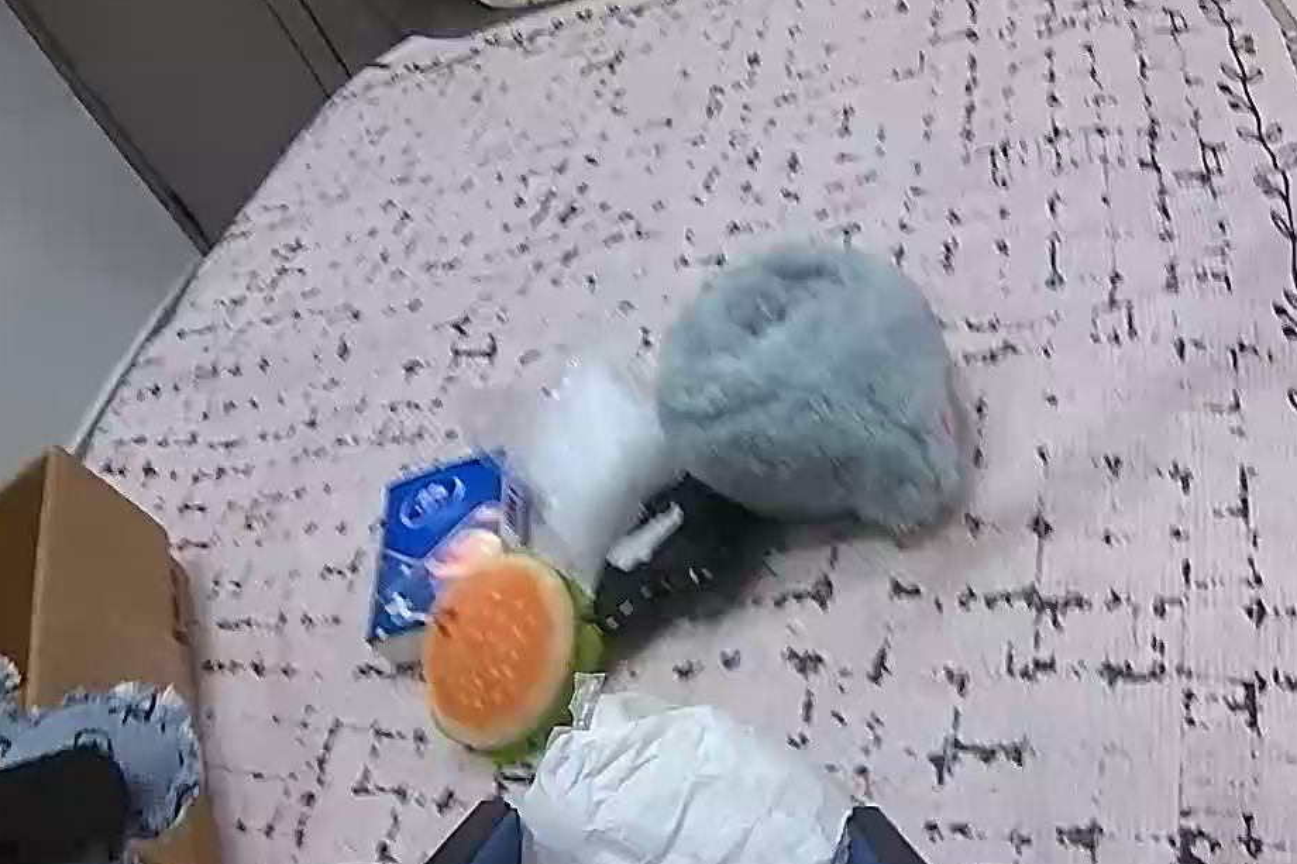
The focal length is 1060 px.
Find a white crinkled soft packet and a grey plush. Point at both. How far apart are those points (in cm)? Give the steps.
White crinkled soft packet: pixel (677, 837), depth ≈ 12.8 cm
Grey plush: pixel (802, 379), depth ≈ 26.3 cm
Difference in the image plane ≈ 8.8 cm
Depth difference = 26.3 - 12.8 = 13.5 cm
Straight-line distance = sqrt(difference in the image plane^2 + depth difference^2) = sqrt(8.8^2 + 13.5^2) = 16.1 cm
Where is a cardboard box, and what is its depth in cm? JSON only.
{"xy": [58, 577], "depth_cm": 33.9}
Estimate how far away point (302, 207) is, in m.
0.627
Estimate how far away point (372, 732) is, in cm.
34.7
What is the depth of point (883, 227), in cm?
38.0
